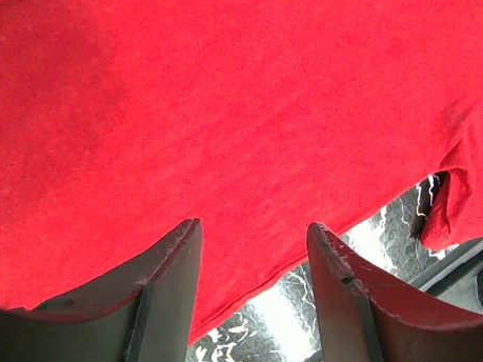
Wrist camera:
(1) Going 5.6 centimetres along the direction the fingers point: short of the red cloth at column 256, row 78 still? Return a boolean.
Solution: true
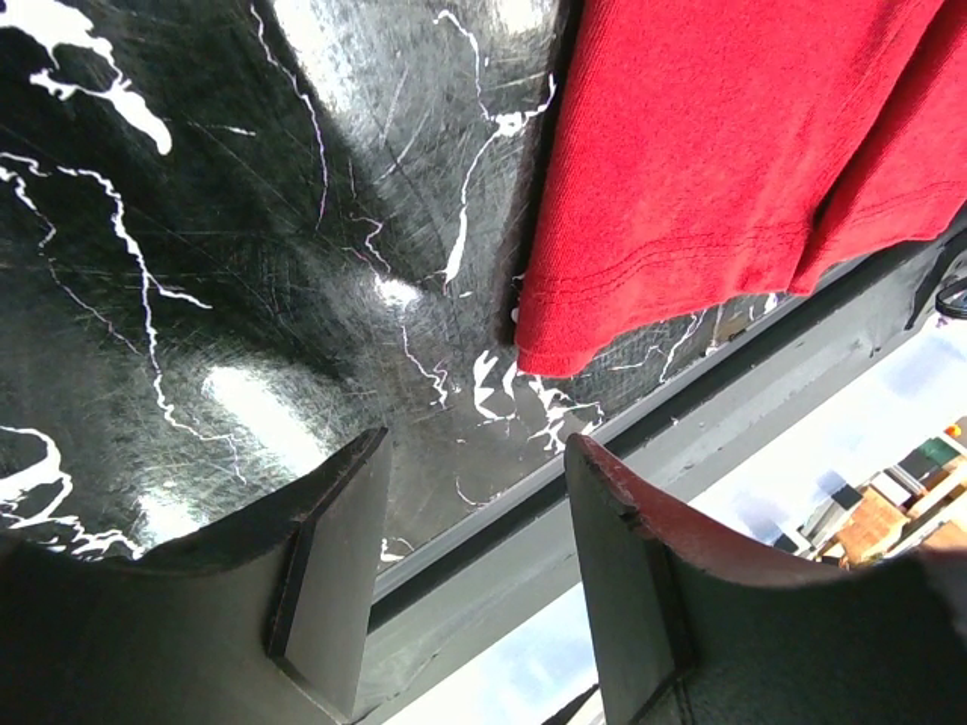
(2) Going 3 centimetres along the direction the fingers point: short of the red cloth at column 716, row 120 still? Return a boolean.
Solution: true
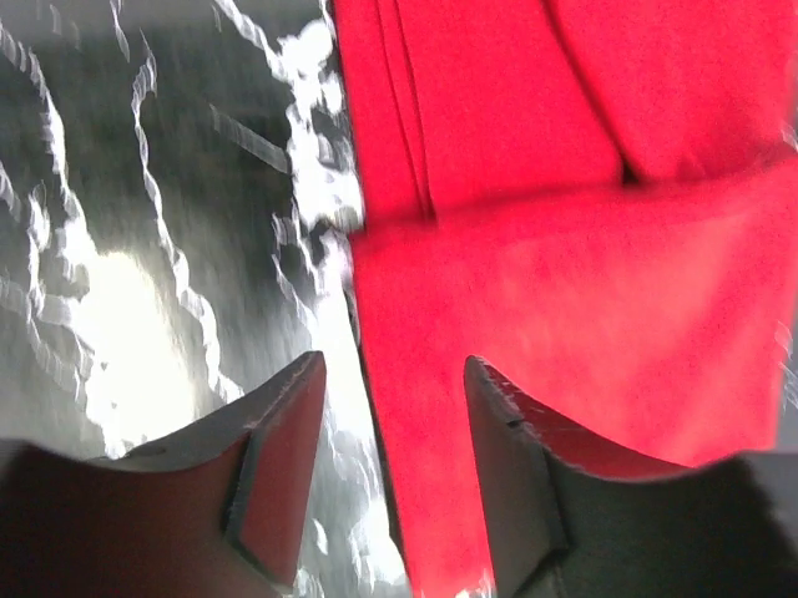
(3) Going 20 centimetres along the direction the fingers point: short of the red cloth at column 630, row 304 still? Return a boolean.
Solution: false
